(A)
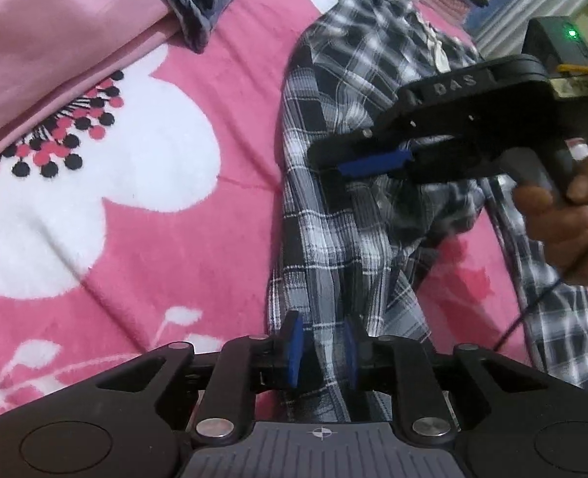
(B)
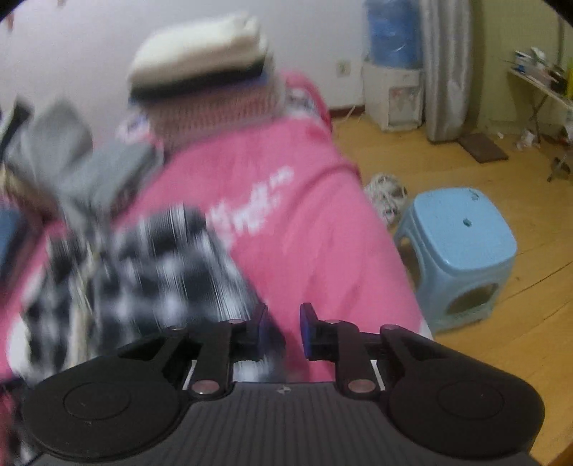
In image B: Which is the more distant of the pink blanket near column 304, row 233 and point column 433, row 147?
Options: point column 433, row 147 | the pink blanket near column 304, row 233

point column 433, row 147

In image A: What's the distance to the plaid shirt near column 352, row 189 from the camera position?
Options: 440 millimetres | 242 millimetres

242 millimetres

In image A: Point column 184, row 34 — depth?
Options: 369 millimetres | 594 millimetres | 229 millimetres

229 millimetres

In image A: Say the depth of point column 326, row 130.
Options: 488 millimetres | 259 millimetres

259 millimetres

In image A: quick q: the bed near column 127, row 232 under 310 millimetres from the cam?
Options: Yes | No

Yes

